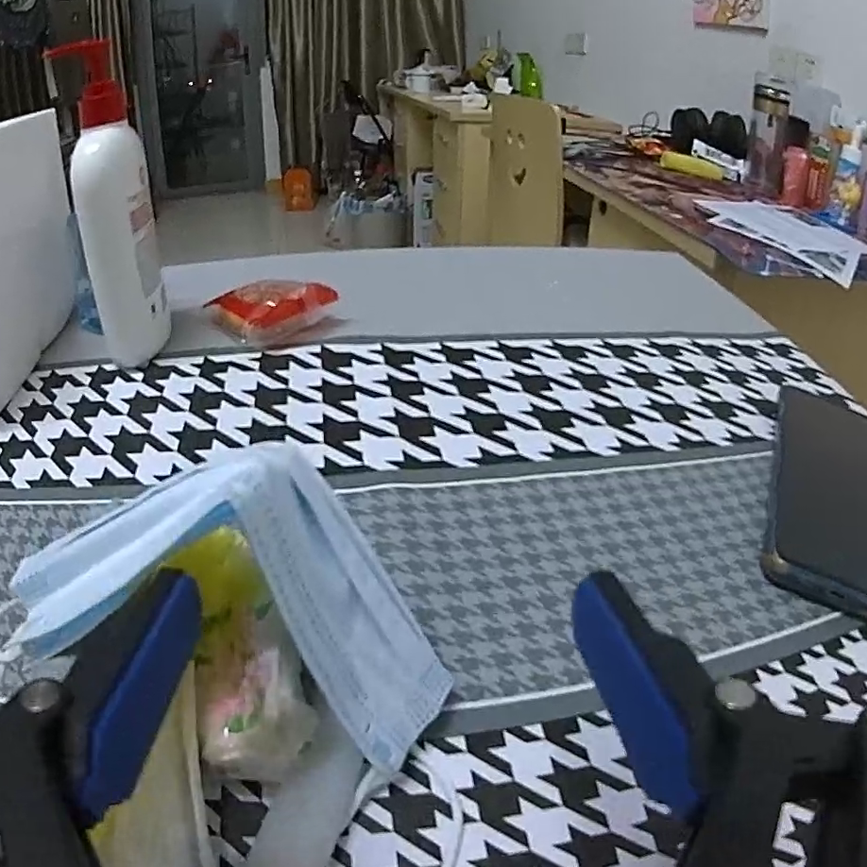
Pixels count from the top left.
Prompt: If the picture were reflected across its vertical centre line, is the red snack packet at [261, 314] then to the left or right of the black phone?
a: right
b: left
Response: a

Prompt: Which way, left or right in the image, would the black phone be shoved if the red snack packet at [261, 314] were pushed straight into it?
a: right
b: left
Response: a

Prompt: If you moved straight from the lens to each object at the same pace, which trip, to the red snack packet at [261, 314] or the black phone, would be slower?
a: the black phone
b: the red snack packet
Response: b

